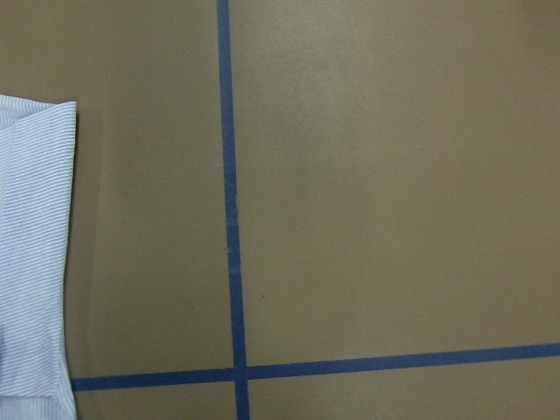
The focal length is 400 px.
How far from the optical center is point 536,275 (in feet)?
1.053

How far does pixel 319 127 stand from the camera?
12.99 inches

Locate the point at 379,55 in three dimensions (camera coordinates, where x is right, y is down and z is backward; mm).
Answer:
(82, -128, -337)

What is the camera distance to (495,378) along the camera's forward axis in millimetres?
312

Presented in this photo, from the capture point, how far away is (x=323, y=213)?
0.323 metres

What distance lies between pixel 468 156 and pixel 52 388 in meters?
0.368

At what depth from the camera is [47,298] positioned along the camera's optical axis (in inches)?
11.81

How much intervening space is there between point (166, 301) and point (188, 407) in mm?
81

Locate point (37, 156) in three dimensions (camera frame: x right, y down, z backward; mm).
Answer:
(-188, -41, -311)

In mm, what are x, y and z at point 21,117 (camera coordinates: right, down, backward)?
(-210, -74, -327)

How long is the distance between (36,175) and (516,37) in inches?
15.99

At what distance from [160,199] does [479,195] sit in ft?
0.842

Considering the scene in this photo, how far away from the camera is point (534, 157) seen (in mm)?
330

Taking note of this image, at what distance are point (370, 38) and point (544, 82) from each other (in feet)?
0.493

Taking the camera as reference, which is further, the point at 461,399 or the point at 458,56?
the point at 458,56

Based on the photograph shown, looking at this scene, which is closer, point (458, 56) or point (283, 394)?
point (283, 394)

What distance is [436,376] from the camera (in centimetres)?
31.2

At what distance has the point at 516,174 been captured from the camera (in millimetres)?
329

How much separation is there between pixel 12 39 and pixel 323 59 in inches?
10.15

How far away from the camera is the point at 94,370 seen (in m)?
0.308
